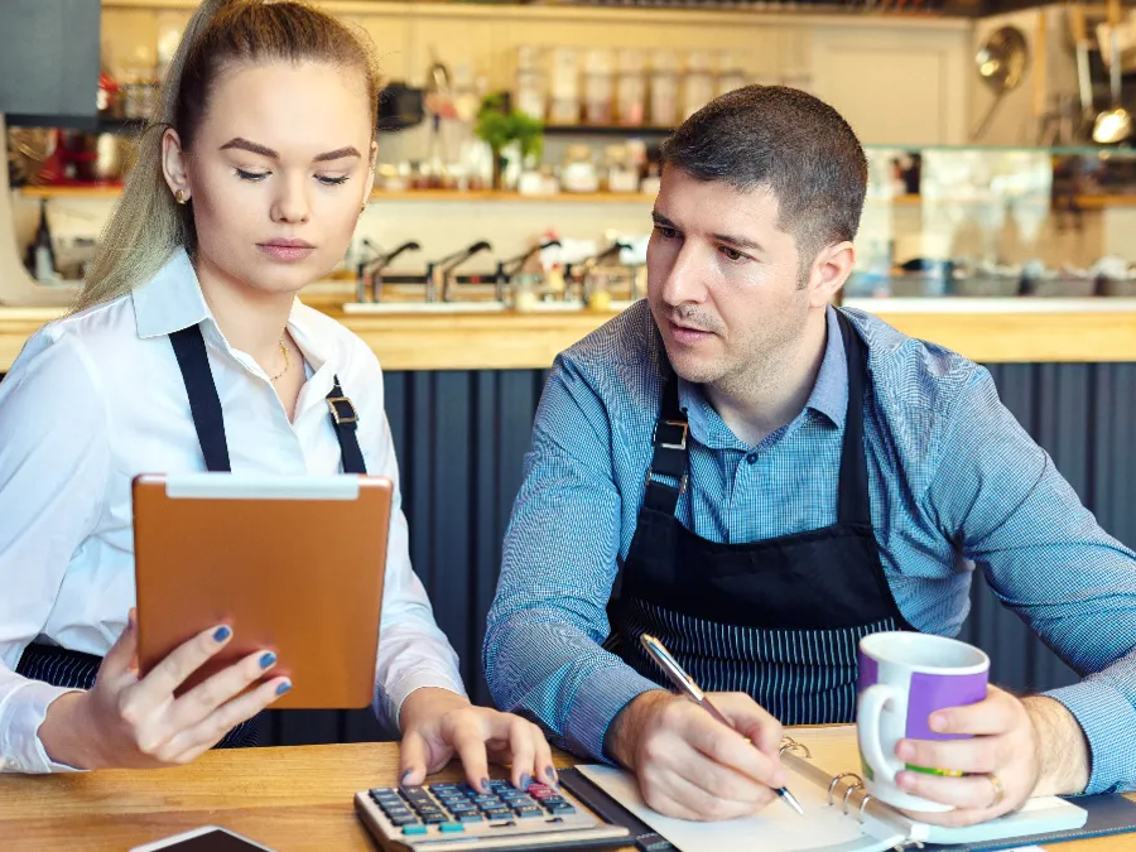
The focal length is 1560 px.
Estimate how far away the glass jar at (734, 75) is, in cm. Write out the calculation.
Endpoints: (727, 51), (727, 93)
Physical span ≈ 17.9 cm
Span in pixels = 93 − 51 = 42 px
Distance = focal length × physical span ÷ span in pixels = 1560 × 17.9 ÷ 42 = 664.9 cm
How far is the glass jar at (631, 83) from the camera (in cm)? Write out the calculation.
Endpoints: (633, 50), (629, 126)
Physical span ≈ 32.3 cm
Span in pixels = √((633 − 629)² + (126 − 50)²) = 76 px
Distance = focal length × physical span ÷ span in pixels = 1560 × 32.3 ÷ 76 = 663.0 cm
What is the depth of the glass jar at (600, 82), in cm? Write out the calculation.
Endpoints: (598, 49), (598, 125)
Physical span ≈ 32.1 cm
Span in pixels = 125 − 49 = 76 px
Distance = focal length × physical span ÷ span in pixels = 1560 × 32.1 ÷ 76 = 658.9 cm
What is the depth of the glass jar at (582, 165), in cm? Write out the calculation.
Endpoints: (579, 144), (579, 193)
Physical span ≈ 19.7 cm
Span in pixels = 193 − 144 = 49 px
Distance = focal length × physical span ÷ span in pixels = 1560 × 19.7 ÷ 49 = 627.2 cm
